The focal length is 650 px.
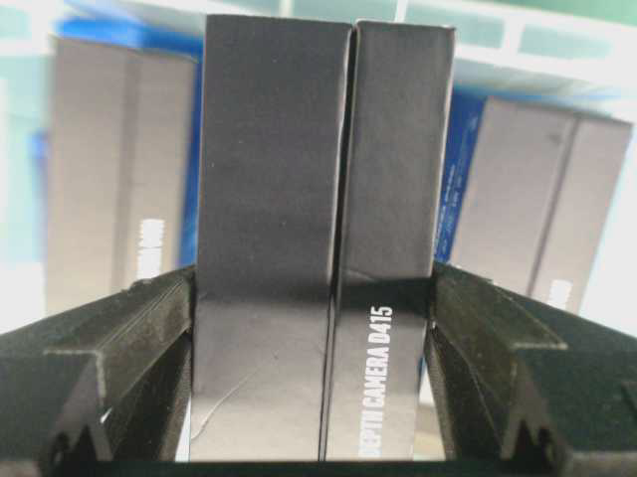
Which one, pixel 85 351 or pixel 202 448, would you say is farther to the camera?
pixel 202 448

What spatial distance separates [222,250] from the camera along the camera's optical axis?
135 millimetres

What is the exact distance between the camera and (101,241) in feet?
0.835

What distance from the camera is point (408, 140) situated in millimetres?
129

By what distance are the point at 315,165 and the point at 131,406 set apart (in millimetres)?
58

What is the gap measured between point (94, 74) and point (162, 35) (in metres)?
0.035

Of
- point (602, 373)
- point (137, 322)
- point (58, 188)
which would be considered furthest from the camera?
point (58, 188)

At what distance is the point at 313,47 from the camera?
124mm

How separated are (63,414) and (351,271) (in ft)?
0.229

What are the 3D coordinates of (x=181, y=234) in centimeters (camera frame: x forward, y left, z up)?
(25.3, 5.2, 0.5)

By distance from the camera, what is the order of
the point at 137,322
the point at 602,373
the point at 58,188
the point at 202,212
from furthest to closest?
the point at 58,188 > the point at 202,212 > the point at 137,322 > the point at 602,373

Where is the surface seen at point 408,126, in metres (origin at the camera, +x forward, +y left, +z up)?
(0.128, -0.019, 0.024)

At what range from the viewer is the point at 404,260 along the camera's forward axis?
5.33 inches

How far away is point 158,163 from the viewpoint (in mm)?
244

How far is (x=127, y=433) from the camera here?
0.385ft

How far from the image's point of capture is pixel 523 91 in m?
0.237

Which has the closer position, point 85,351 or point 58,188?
point 85,351

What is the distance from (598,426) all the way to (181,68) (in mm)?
200

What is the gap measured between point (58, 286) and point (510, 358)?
0.216 m

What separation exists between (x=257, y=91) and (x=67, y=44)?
0.478 feet

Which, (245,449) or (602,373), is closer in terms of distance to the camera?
(602,373)

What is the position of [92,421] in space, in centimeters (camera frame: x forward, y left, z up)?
(8.9, 3.1, -2.4)

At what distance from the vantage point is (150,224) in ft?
0.823
